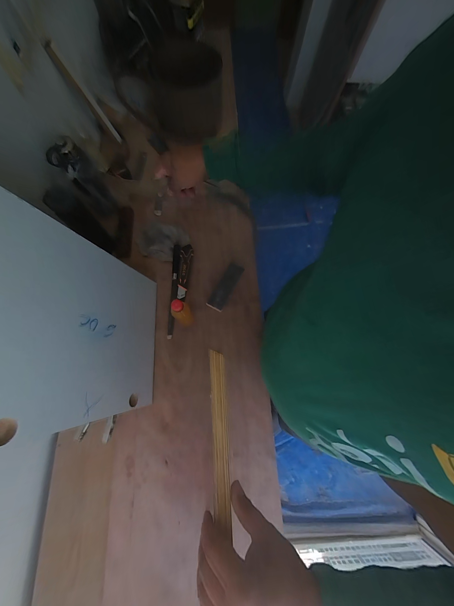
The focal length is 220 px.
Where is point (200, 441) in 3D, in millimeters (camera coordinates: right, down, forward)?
(-77, 403, 631)

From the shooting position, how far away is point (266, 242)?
4.867ft

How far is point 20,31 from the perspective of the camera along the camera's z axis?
1.752ft

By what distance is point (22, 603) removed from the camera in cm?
54.9

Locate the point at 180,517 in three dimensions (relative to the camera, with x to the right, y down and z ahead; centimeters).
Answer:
(-12.4, 57.2, 57.7)

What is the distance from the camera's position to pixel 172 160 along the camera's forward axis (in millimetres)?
963

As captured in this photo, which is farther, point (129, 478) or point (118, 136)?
point (118, 136)

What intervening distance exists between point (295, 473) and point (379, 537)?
45.2 centimetres

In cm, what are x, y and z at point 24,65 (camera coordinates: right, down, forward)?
(-52.2, -61.1, 55.7)

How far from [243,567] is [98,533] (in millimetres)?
626

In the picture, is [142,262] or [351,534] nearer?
[142,262]

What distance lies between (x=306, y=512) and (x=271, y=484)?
806 mm

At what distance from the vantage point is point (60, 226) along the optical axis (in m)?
0.439

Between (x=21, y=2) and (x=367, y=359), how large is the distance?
3.509 ft

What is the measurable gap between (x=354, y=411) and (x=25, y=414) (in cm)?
85.4

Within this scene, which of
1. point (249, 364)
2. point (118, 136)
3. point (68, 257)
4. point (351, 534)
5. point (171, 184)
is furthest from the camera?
point (351, 534)

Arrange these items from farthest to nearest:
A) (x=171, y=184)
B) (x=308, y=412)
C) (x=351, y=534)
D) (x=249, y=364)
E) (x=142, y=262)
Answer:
(x=351, y=534) → (x=142, y=262) → (x=249, y=364) → (x=171, y=184) → (x=308, y=412)

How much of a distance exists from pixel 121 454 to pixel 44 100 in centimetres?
106.0

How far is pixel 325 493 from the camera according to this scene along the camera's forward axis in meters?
1.137

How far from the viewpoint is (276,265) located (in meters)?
1.450

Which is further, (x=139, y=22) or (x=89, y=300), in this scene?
(x=139, y=22)

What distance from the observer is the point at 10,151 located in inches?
22.58

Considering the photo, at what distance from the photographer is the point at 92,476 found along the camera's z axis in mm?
598
